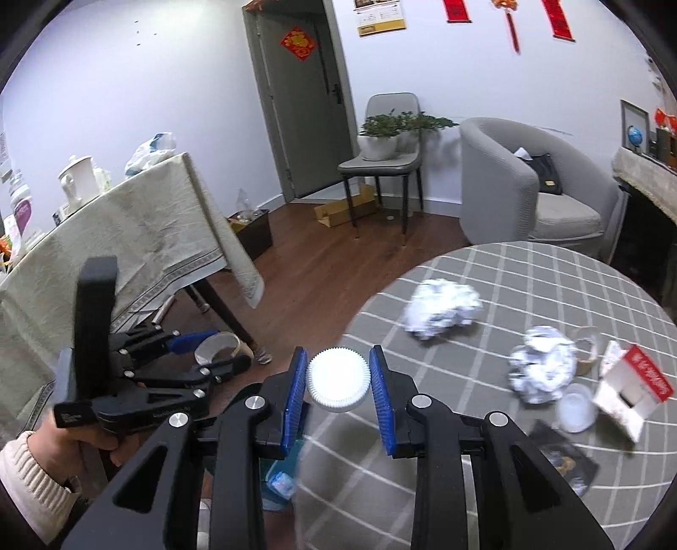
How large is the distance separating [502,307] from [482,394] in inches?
4.09

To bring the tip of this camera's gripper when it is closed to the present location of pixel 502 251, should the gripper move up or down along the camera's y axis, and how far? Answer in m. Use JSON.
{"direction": "up", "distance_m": 0.082}

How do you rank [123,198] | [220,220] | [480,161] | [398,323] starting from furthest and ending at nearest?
[480,161]
[220,220]
[123,198]
[398,323]

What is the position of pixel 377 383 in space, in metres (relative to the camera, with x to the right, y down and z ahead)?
(0.016, 0.040, 0.099)

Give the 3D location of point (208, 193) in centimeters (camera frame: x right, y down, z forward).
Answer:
(-29.2, -20.6, 51.0)

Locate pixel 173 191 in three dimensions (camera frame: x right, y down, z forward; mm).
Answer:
(-347, -197, 442)

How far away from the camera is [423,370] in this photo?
191 millimetres

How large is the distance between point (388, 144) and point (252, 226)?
898 mm

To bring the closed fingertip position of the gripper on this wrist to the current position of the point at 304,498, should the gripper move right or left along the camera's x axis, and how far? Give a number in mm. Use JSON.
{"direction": "left", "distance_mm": 23}

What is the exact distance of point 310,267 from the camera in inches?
52.84

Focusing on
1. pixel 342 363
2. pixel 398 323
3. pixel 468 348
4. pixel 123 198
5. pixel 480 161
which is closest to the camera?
pixel 342 363

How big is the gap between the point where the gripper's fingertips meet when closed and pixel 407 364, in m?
0.093

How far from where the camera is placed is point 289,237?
1.684m

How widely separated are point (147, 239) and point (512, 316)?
24.49 inches

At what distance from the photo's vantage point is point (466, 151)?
0.886 meters

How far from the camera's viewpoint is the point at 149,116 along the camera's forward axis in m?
1.076

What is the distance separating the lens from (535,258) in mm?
272

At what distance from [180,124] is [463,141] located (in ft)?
5.726

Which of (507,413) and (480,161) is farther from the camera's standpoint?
(480,161)

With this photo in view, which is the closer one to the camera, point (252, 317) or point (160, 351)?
point (160, 351)

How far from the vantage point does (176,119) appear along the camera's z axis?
1.250 meters

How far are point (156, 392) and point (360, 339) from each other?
0.174 metres

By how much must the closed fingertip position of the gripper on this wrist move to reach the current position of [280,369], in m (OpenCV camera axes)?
(-0.199, 0.255, 0.714)

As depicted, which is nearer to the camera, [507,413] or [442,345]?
[507,413]

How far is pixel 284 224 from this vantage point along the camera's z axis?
6.313 ft

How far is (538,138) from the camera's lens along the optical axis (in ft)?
2.844

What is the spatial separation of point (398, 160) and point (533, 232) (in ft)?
2.595
